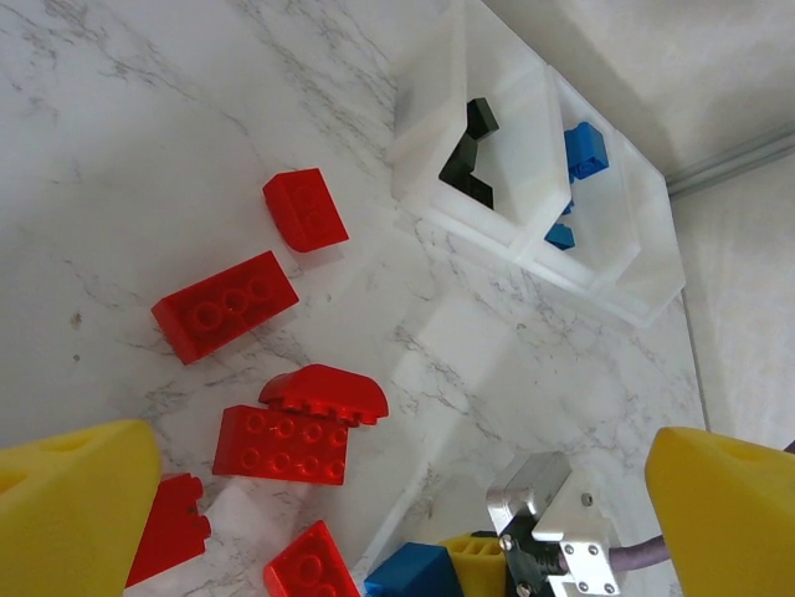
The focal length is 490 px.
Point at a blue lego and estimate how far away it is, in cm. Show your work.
Location: (420, 571)
Edges: (375, 569), (454, 569)
Size in pixels = 454 - 375 = 79 px
Physical size ≈ 4.3 cm
Distance from the camera = focal length * physical size / size in pixels = 490 * 4.3 / 79 = 26.7 cm
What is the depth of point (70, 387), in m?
0.203
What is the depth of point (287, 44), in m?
0.341
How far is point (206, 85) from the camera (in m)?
0.287
